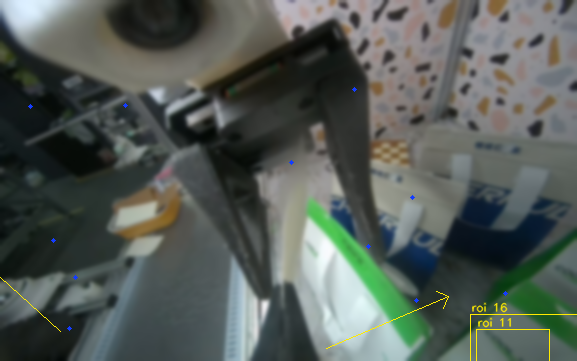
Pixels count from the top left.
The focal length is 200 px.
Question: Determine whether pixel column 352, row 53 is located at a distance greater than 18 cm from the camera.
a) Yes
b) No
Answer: b)

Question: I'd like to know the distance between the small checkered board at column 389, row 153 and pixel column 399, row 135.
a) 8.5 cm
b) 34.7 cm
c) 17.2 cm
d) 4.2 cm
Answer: c)

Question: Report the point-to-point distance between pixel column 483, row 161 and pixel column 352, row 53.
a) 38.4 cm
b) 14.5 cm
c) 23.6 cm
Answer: a)

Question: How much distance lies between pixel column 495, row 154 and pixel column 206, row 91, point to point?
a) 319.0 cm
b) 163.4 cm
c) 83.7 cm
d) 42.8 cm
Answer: d)

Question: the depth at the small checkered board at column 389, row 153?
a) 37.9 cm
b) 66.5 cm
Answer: b)

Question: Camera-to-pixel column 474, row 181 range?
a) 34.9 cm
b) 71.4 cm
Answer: a)

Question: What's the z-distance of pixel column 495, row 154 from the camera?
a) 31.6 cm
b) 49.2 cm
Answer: a)

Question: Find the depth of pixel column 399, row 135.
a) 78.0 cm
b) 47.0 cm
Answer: a)

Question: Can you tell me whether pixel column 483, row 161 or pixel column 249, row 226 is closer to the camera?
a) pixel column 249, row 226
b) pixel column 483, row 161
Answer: a)

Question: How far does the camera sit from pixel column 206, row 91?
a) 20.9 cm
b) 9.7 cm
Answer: b)

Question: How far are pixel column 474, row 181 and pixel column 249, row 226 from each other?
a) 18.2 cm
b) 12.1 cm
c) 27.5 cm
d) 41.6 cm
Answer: d)

